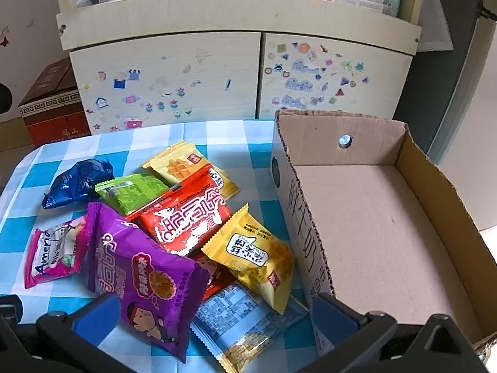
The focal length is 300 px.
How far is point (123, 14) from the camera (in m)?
0.291
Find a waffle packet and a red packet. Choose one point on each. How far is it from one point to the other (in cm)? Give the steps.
Waffle packet: pixel (234, 323), depth ≈ 22.6 cm
Red packet: pixel (186, 215), depth ≈ 24.5 cm
Gap across the image ≈ 9.4 cm
Depth gap = 24.5 - 22.6 = 1.9 cm
Straight-line distance = √(gap across the image² + depth gap²) = √(9.4² + 1.9²) = 9.6 cm
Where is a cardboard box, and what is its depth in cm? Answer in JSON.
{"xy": [382, 233], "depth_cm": 28.5}
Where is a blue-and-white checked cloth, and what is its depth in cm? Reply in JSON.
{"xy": [239, 147], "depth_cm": 39.4}
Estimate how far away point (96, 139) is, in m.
0.418
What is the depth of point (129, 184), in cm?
29.3
